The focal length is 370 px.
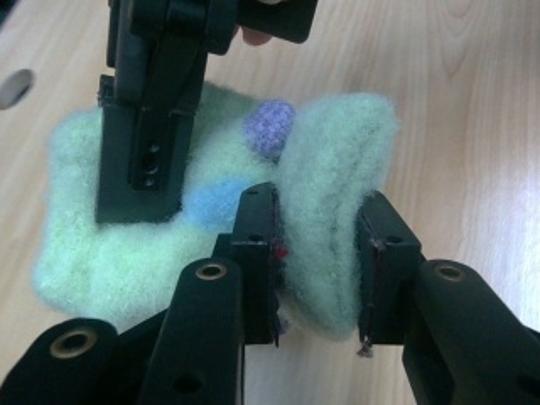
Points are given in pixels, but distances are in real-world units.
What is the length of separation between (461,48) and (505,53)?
2.3 centimetres

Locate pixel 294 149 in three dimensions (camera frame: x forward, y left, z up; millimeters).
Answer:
(103, -7, 15)

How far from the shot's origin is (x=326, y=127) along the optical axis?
9.3cm

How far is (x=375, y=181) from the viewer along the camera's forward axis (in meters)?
0.096

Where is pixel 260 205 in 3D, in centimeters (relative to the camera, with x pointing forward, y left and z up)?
(9.2, 0.2, -0.1)

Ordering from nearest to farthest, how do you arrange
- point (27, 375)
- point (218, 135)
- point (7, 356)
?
point (27, 375) < point (218, 135) < point (7, 356)

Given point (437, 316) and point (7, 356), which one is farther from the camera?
point (7, 356)

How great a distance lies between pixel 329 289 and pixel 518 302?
0.379 feet

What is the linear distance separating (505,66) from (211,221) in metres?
0.192

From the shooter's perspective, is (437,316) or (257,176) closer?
(437,316)

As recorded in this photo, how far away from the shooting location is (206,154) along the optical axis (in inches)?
4.91

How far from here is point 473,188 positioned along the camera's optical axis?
180 millimetres

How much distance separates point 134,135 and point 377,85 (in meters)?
0.175

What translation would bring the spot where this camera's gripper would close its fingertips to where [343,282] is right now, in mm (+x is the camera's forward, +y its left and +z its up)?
(-24, -7, -12)

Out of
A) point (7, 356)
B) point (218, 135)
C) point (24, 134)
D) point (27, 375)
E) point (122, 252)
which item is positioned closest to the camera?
point (27, 375)

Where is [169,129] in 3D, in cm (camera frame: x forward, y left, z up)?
(8.8, 2.4, 1.8)

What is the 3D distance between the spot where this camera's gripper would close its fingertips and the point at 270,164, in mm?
23

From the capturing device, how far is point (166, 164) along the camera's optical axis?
0.094 meters

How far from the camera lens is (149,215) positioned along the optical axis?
0.334 ft

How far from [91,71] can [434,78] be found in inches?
11.17

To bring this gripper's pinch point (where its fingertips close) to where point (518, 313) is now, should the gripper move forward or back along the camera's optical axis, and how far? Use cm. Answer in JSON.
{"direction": "forward", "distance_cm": 4.0}

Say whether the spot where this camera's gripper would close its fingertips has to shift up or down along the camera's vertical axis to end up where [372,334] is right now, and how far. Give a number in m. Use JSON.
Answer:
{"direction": "down", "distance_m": 0.021}

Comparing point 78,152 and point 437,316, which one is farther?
point 78,152

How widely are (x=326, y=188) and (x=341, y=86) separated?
0.161 metres

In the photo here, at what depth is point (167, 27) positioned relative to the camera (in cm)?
8.0

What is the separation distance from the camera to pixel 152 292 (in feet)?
0.330

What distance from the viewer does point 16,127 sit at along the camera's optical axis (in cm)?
33.3
